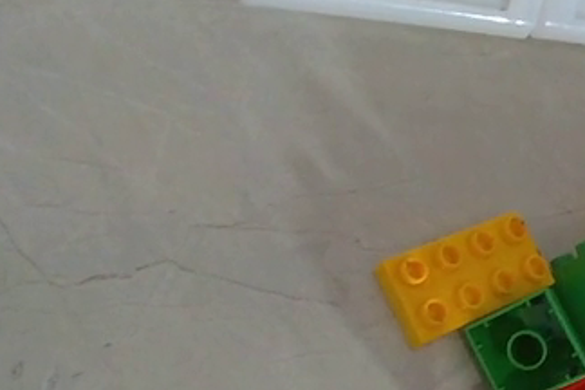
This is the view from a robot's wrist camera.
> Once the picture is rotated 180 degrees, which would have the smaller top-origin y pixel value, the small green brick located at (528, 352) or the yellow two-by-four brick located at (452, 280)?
the small green brick
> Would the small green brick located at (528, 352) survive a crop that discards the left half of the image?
yes
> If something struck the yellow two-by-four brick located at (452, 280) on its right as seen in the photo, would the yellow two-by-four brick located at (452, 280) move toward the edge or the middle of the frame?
the middle
